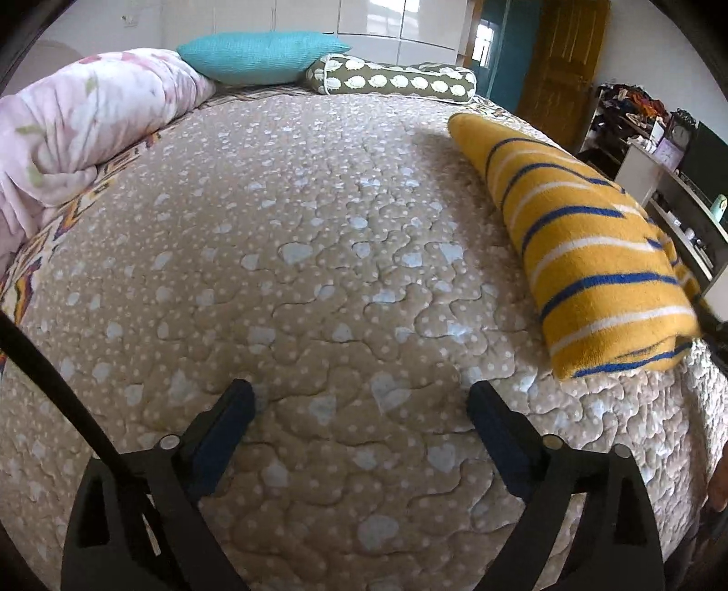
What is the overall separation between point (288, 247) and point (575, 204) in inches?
6.85

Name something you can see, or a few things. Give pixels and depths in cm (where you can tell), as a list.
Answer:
- bed [319,255]: 16.1 cm
- pink floral duvet [78,123]
- teal pillow [260,57]
- green dotted bolster [391,82]: 49.5 cm
- wooden door [560,59]

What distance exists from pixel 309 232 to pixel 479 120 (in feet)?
0.743

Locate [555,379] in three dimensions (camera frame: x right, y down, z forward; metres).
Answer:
(0.101, 0.039, 0.118)

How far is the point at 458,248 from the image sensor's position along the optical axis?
174mm

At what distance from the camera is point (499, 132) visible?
196 millimetres

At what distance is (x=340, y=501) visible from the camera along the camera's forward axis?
8.4 cm

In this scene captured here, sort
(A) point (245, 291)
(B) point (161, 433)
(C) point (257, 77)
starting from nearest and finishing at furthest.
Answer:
(B) point (161, 433) → (A) point (245, 291) → (C) point (257, 77)

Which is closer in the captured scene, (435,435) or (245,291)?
(435,435)

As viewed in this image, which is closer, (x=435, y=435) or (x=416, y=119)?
(x=435, y=435)

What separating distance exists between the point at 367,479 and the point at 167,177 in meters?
0.322

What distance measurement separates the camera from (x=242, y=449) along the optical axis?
0.092 meters

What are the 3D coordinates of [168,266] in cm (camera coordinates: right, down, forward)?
(-12.4, -2.5, 14.7)

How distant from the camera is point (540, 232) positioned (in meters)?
0.131

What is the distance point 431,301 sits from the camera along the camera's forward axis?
0.480 ft

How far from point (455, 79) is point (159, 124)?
70.2 centimetres

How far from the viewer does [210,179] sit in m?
0.217

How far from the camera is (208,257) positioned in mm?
154
